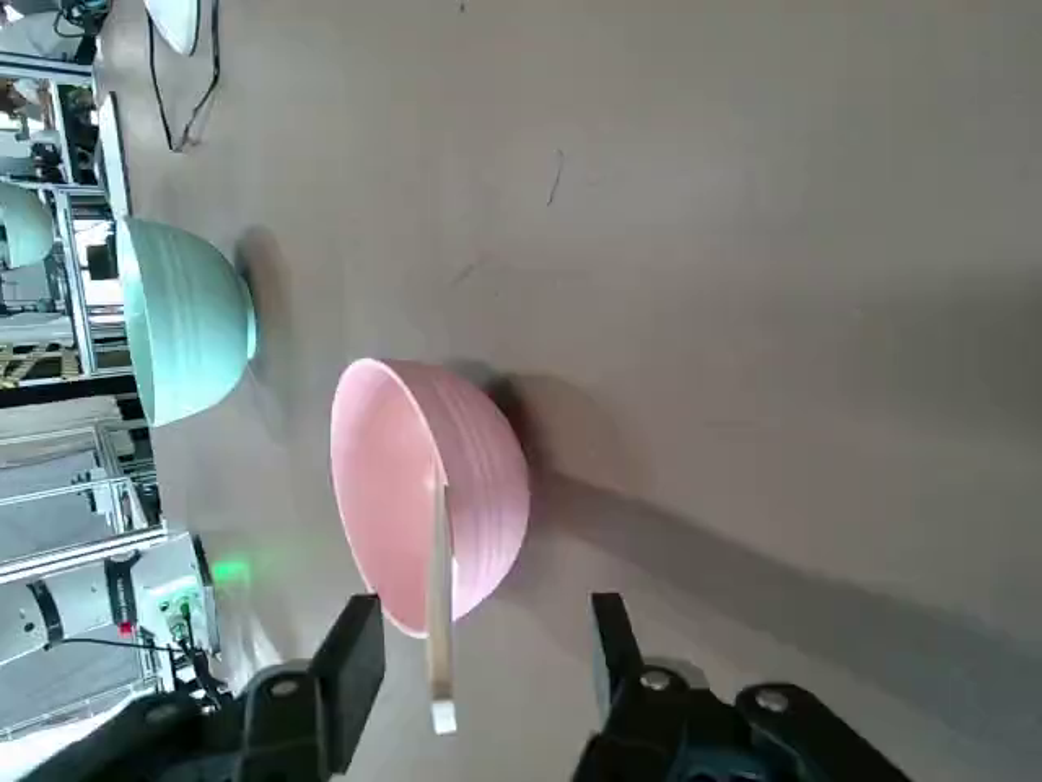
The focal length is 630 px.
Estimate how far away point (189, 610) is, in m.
1.114
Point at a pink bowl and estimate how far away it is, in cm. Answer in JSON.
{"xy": [468, 447], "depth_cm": 23.3}
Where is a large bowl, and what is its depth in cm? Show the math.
Pixel: (186, 300)
Edge pixels: (177, 229), (203, 410)
Span in the image = sqrt((203 - 177)**2 + (410 - 229)**2) = 183 px
Physical span ~ 16.5 cm
Distance = focal length * physical span / span in the image = 630 * 16.5 / 183 = 56.8 cm
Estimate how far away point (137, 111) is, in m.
1.016
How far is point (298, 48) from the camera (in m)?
0.428
